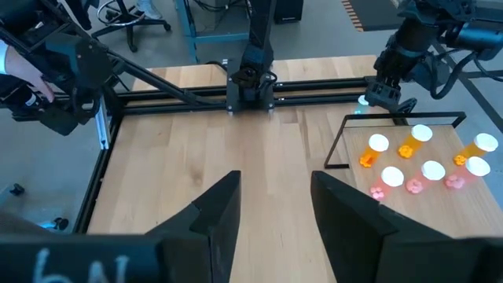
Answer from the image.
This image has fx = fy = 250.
Measure the width of the white cap near <391, 175> from the image. Answer: 2.9 cm.
